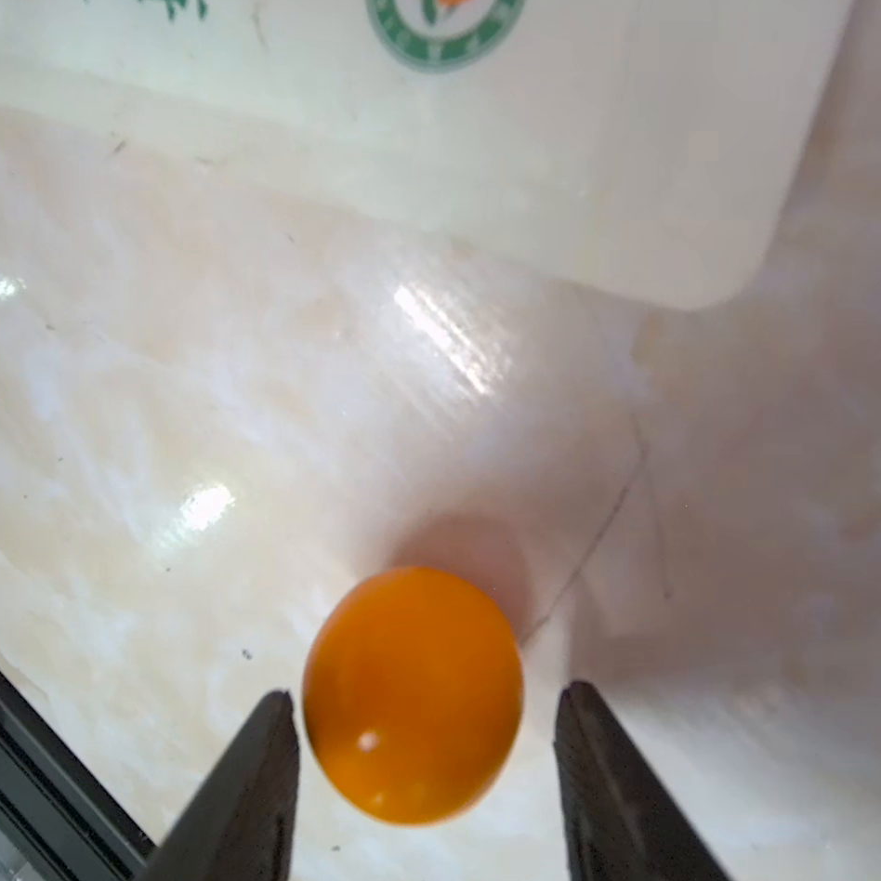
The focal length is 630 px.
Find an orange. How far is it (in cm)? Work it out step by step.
Position in the image: (410, 679)
Endpoints: (313, 646), (511, 744)
Apparent size = √((511 − 313)² + (744 − 646)²) = 221 px
Actual size ≈ 3.0 cm
Distance from the camera = focal length × actual size ÷ apparent size = 630 × 3.0 ÷ 221 = 8.6 cm
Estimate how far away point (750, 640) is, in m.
0.087
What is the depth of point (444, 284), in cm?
8.9
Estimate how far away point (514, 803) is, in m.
0.114
